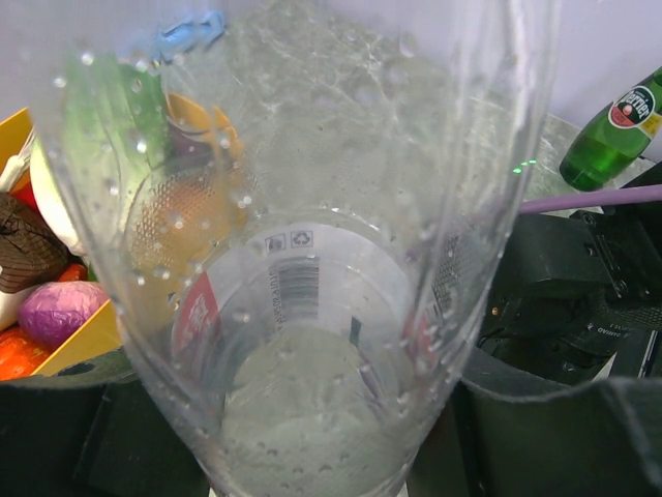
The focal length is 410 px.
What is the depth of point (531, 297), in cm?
18.8
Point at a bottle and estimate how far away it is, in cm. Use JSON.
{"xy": [619, 134], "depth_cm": 44.5}
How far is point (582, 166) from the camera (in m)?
0.499
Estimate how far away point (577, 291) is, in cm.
18.8
